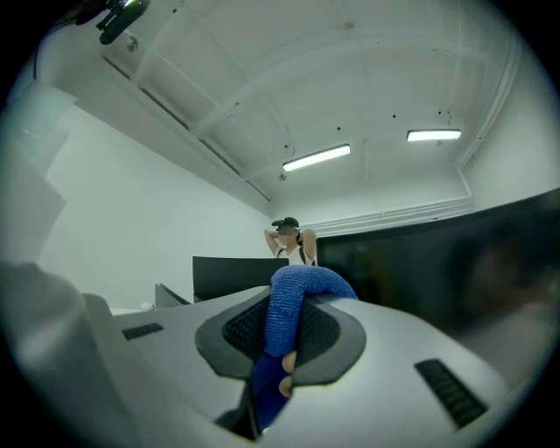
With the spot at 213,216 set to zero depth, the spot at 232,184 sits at seventy centimetres.
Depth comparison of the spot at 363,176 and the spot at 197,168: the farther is the spot at 363,176.
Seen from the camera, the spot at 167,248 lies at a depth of one hundred thirty centimetres.
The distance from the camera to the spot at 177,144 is one hundred sixty-eight centimetres.
